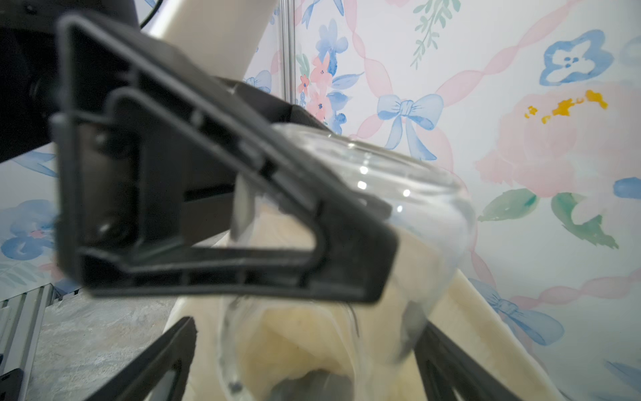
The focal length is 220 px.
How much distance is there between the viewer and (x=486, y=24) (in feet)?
1.150

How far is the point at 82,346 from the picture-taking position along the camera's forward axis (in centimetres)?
44.2

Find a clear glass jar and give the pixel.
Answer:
(409, 194)

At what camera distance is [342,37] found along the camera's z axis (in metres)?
0.556

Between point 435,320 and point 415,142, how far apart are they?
362mm

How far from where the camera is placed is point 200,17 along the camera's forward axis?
92 millimetres

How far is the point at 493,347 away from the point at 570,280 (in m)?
0.330

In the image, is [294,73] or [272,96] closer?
[272,96]

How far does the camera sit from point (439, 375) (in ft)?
0.263

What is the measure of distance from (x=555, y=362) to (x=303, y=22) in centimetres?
90.4

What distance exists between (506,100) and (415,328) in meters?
0.412

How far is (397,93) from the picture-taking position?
0.489 m

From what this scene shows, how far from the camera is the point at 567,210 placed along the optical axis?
33.5cm

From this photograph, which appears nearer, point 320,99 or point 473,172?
point 473,172

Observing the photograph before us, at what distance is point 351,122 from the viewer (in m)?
0.609

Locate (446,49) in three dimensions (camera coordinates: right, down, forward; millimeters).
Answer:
(250, -251, 398)

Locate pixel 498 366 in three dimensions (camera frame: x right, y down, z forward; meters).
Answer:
(0.141, 0.113, 0.164)

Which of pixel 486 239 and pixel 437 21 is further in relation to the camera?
pixel 486 239
